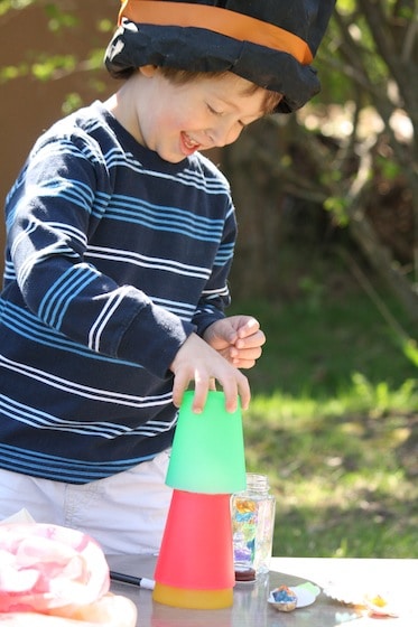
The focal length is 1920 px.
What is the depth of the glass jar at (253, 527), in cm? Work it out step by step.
Opposite edges: (252, 473), (252, 579)
True size ≈ 10.9 cm
Size in the image = 579 − 473 = 106 px
Distance from the camera = focal length × true size / size in the image = 1920 × 10.9 / 106 = 197.4 cm
